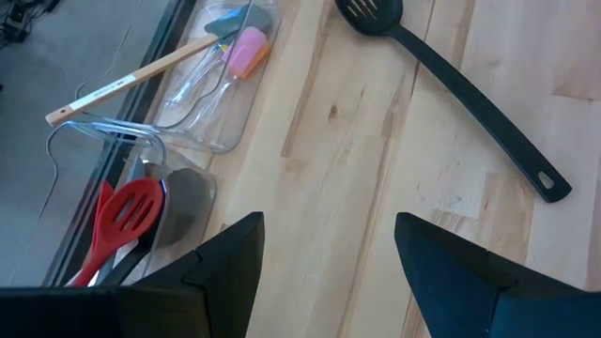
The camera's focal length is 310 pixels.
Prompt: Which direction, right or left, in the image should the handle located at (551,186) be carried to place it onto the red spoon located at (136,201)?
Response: Left.

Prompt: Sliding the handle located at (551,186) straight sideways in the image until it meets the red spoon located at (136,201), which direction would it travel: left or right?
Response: Left.

